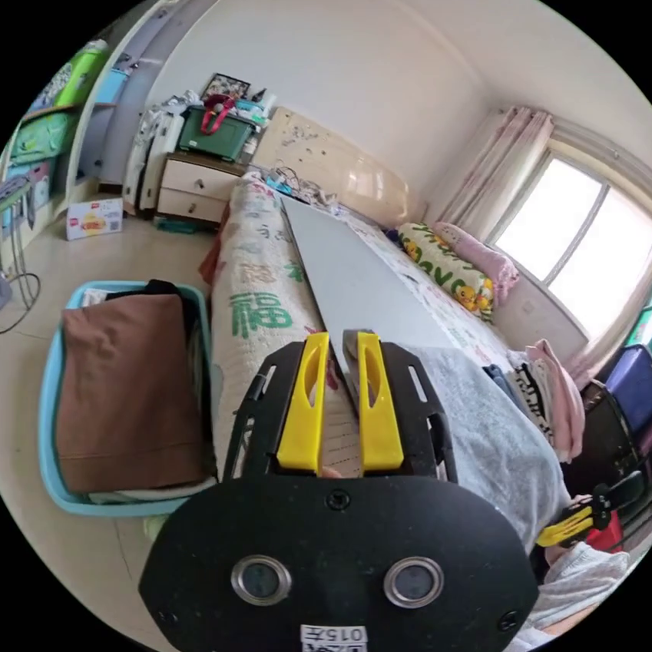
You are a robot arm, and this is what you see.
the spot at pixel (296,147) vs the spot at pixel (203,213), which is further away Answer: spot at pixel (296,147)
In terms of distance to the camera, which is greater: the spot at pixel (451,173) or the spot at pixel (458,284)? Answer: spot at pixel (451,173)
Please compare the spot at pixel (505,211) and the spot at pixel (289,180) and say which is nearer to the camera. Answer: spot at pixel (289,180)
I'd like the distance from the camera to the spot at pixel (508,300). Answer in metres. Digits only. Answer: 1.52
